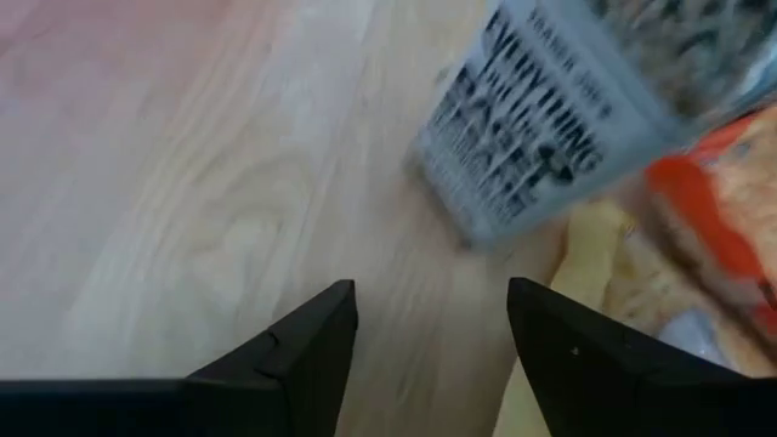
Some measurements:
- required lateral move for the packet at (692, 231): right
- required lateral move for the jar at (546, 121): right
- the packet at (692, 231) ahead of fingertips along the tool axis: 29 mm
